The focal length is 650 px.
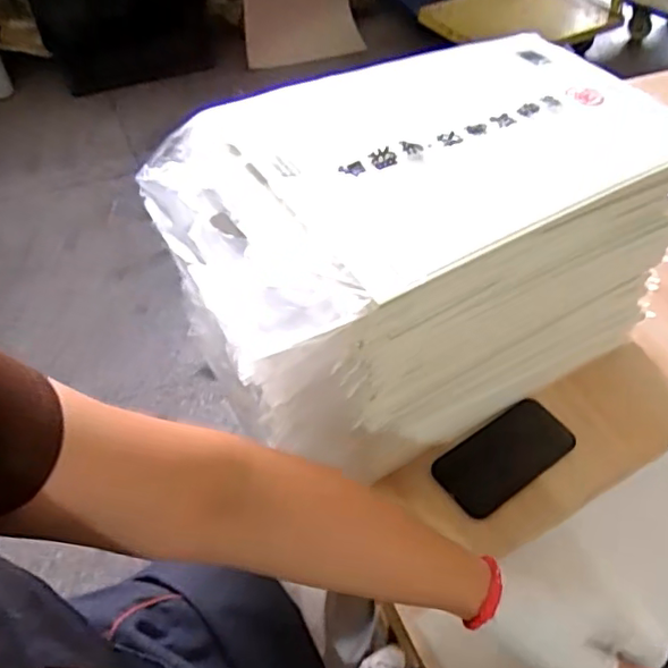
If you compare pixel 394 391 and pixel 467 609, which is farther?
pixel 394 391

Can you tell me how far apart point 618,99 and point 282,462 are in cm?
47.3

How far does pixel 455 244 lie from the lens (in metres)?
0.461

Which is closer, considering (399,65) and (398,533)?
(398,533)

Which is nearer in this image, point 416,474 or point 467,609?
point 467,609

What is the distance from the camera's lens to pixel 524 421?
0.693 metres

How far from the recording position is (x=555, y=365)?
2.274ft

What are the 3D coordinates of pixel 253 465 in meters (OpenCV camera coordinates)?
(-0.045, 0.081, 0.414)

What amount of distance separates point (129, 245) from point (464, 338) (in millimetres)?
1806

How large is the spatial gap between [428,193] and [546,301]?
17.7 cm

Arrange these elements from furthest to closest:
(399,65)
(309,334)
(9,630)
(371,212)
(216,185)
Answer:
(399,65) → (216,185) → (371,212) → (309,334) → (9,630)

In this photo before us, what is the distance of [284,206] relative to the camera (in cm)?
50.5

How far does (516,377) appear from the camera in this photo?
66.4 centimetres

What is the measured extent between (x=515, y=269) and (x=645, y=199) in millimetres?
185

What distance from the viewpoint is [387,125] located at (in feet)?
1.812

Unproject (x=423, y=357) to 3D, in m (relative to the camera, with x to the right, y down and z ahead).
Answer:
(0.081, 0.019, 0.546)

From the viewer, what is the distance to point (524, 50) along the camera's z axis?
2.227ft

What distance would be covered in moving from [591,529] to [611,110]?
1.334 ft

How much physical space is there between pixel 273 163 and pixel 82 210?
6.281ft

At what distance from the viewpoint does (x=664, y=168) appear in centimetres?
53.4

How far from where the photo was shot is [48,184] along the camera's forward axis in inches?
93.15

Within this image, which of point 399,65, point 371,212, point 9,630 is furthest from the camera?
point 399,65

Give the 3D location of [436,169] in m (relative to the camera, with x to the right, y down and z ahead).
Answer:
(0.090, -0.138, 0.538)
